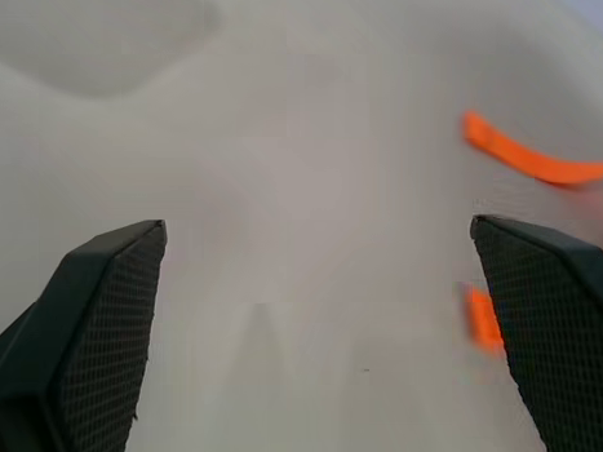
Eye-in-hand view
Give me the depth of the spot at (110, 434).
71 millimeters
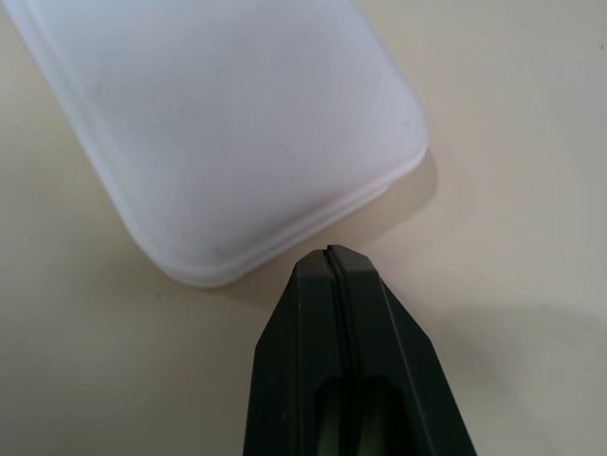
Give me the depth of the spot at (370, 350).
59 millimeters
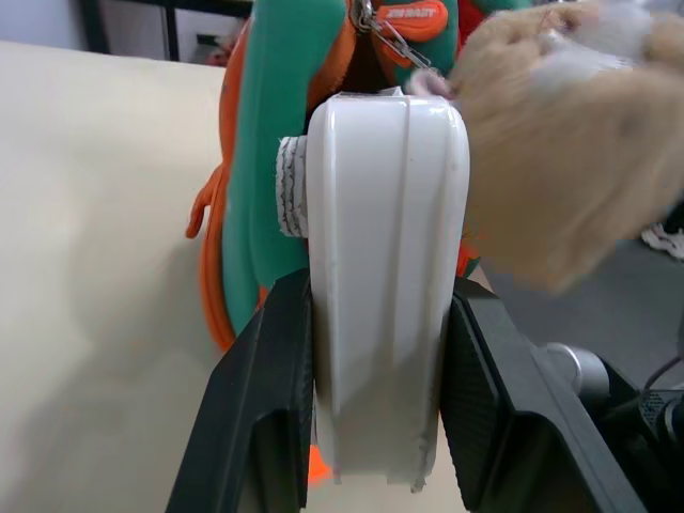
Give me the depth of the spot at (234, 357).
64 millimeters
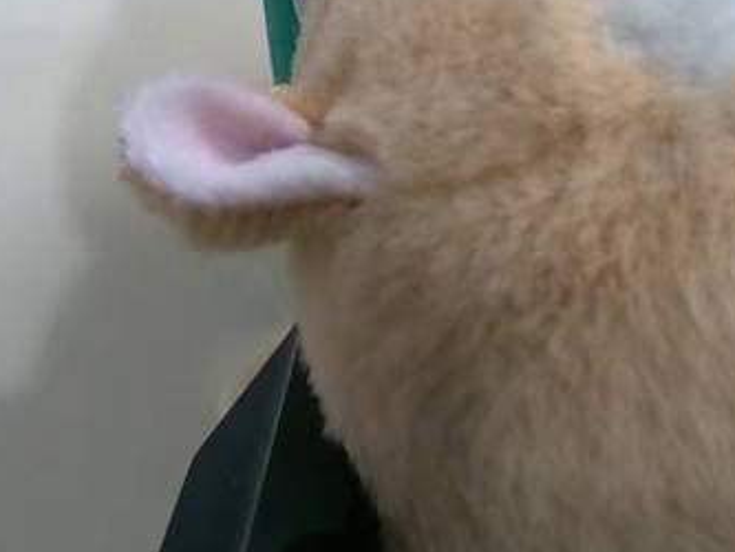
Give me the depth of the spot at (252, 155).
63 millimeters
